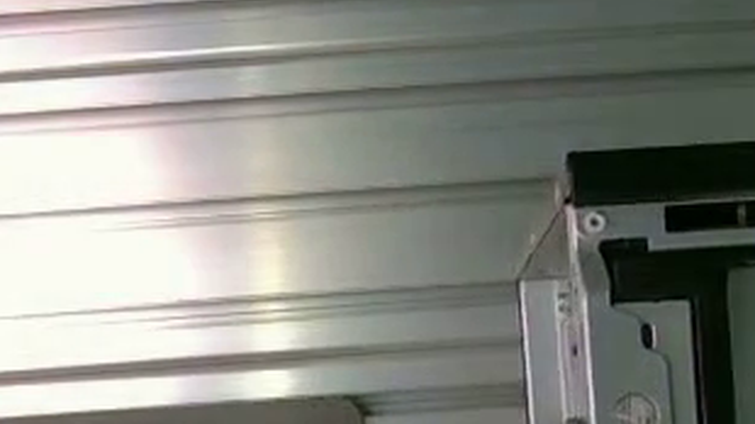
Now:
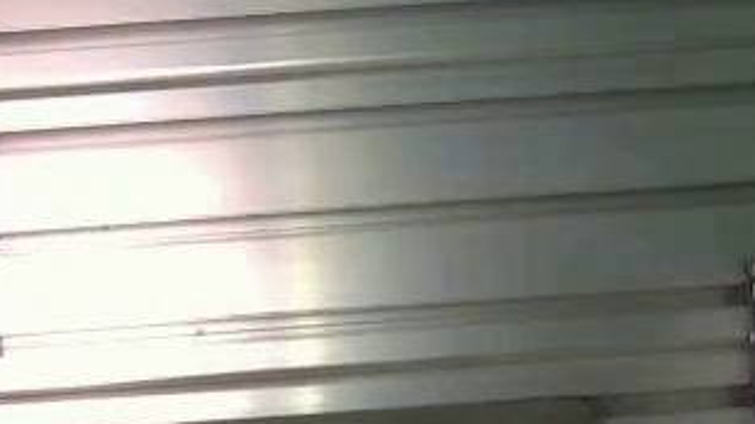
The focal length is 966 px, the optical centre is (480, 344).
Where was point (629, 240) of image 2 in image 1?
[401, 237]
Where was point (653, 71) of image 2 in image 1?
[428, 69]
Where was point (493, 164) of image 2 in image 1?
[264, 162]
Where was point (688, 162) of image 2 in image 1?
[461, 159]
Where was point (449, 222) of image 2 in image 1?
[220, 221]
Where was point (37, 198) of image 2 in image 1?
out of view
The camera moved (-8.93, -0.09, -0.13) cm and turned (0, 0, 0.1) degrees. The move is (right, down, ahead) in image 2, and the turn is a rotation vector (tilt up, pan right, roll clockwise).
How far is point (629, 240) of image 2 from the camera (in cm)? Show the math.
Match in image 1: (401, 237)
Lens distortion: small
Without the rotation = (401, 237) rotated by (0, 0, -0.1) degrees = (401, 237)
Shift in x = 401 - 629 = -228 px
Pixels from centre = 401 - 480 = -79 px
Depth = (focal length · move right - pixels from centre · move ahead) / shift = (966 · (-8.93) - (-79) · (-0.13)) / (-228) = (-8626.38 - 10.27) / (-228) = -8636.65 / (-228) = 37.9 cm
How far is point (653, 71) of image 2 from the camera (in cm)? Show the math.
Match in image 1: (428, 69)
Lens distortion: small
Without the rotation = (428, 69) rotated by (0, 0, -0.1) degrees = (428, 69)
Shift in x = 428 - 653 = -225 px
Pixels from centre = 428 - 480 = -52 px
Depth = (focal length · move right - pixels from centre · move ahead) / shift = (966 · (-8.93) - (-52) · (-0.13)) / (-225) = (-8626.38 - 6.76) / (-225) = -8633.14 / (-225) = 38.4 cm
